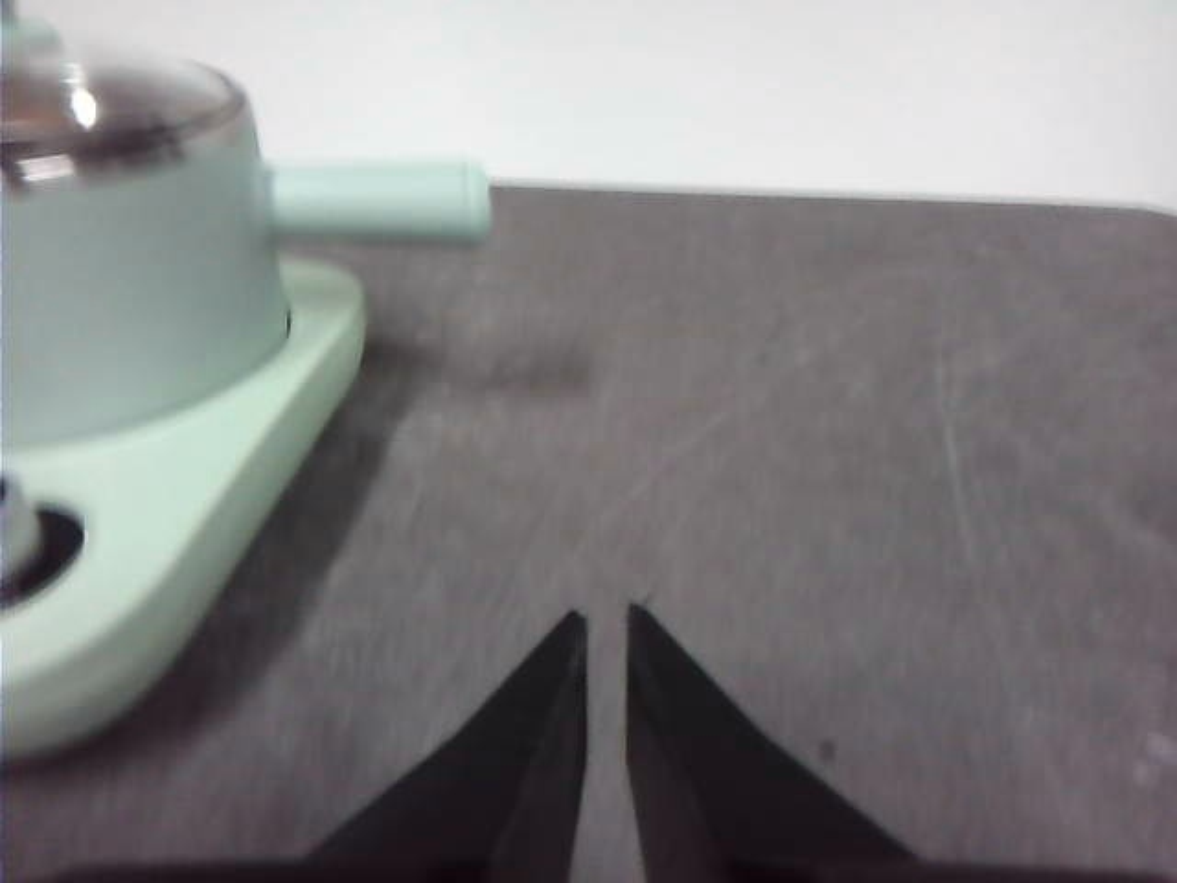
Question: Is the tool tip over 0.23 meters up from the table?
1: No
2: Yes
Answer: 1

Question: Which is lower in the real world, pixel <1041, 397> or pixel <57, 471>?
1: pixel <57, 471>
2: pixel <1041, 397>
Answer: 2

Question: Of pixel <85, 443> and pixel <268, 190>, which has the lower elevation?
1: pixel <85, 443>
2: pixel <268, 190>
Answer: 1

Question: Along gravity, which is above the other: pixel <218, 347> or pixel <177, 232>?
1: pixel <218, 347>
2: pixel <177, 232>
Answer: 2

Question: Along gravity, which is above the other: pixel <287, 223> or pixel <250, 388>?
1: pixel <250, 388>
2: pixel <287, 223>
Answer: 2

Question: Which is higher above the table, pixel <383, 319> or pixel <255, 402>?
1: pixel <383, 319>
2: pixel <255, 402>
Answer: 2

